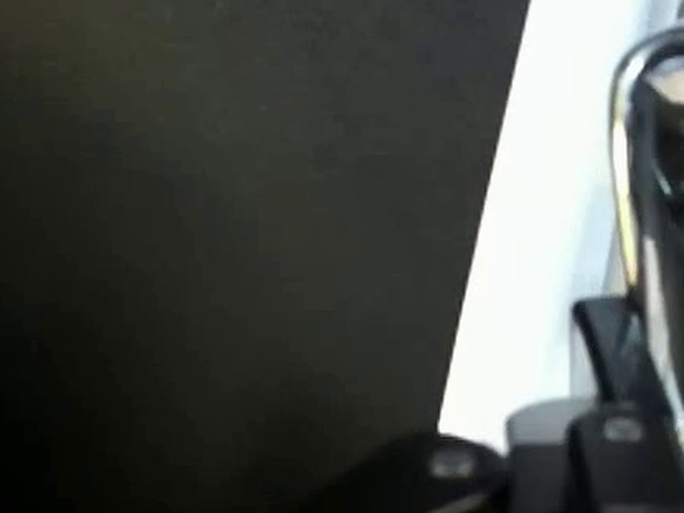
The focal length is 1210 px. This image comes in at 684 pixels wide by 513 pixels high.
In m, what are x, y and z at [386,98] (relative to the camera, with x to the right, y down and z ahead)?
(0.010, -0.033, 0.255)

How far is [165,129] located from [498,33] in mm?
81

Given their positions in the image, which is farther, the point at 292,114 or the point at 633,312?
the point at 292,114

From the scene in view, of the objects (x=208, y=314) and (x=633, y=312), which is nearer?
(x=633, y=312)

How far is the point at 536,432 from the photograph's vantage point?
0.444 ft

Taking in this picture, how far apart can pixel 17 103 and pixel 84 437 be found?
0.090 meters

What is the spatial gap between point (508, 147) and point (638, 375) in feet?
0.223

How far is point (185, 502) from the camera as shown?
320 mm

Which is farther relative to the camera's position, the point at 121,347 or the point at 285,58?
the point at 121,347

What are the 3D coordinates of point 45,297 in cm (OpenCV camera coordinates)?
(-7.3, 1.0, 31.0)

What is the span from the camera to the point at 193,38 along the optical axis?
26.6 cm

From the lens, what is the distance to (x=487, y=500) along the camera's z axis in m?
0.114

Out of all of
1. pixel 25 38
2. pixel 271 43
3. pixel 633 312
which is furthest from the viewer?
pixel 25 38

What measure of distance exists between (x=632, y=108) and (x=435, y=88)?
86 mm

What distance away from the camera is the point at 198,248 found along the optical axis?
11.32 inches

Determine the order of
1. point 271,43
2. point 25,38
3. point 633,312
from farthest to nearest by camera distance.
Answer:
point 25,38
point 271,43
point 633,312

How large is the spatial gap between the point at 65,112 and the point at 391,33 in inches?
3.27

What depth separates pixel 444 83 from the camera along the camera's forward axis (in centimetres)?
24.9

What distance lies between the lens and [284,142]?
268 millimetres

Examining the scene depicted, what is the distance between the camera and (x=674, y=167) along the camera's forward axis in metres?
0.167

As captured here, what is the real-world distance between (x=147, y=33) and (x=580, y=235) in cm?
10.7

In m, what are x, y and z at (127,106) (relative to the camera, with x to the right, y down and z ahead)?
(-0.047, -0.034, 0.279)

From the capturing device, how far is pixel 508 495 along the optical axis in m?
0.118
